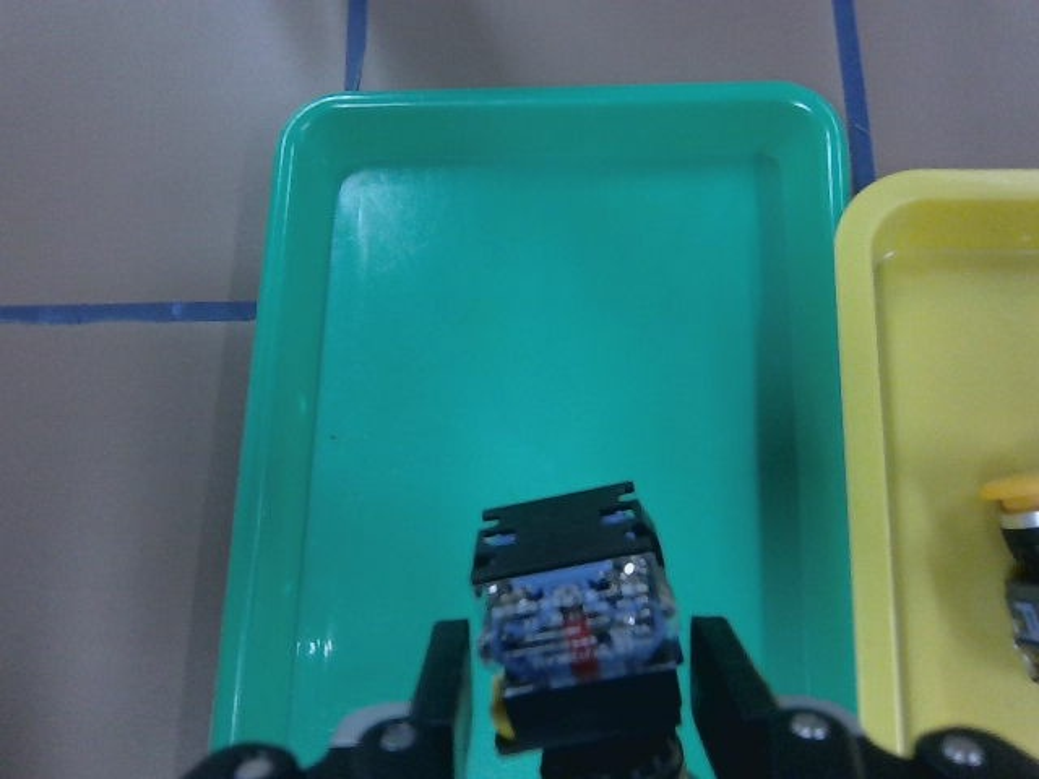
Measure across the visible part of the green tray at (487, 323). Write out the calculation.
Real size ≈ 24.1 cm
Edges: (248, 426), (840, 418)
Apparent size = sqrt((840 - 248)^2 + (426 - 418)^2) = 592 px
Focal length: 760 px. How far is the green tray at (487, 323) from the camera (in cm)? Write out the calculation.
Distance = focal length * real size / apparent size = 760 * 24.1 / 592 = 30.9 cm
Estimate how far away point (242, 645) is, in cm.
29.9
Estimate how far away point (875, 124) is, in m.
0.35
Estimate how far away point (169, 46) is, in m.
0.40
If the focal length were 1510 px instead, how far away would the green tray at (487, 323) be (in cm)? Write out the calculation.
Distance = focal length * real size / apparent size = 1510 * 24.1 / 592 = 61.5 cm
